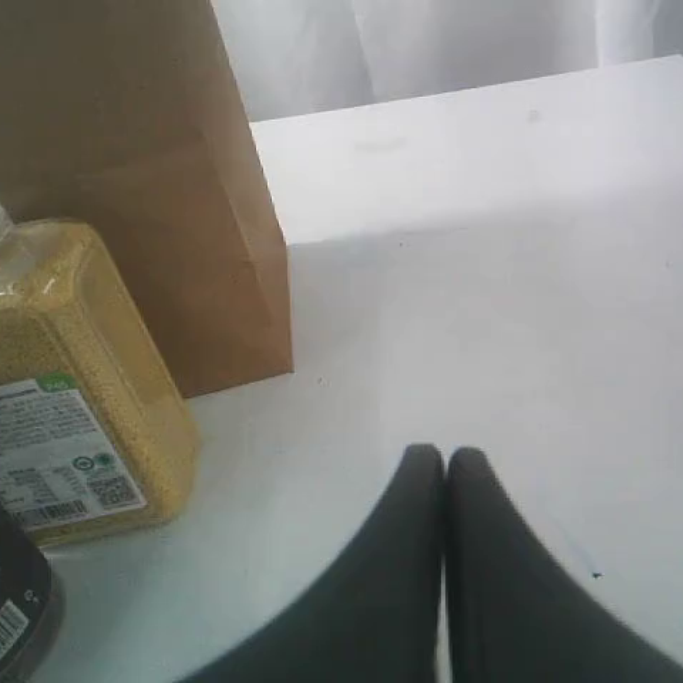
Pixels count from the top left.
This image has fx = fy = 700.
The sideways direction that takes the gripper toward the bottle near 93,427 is left.
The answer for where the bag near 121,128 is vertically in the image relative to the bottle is up.
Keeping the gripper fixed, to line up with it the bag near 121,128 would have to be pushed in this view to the right.
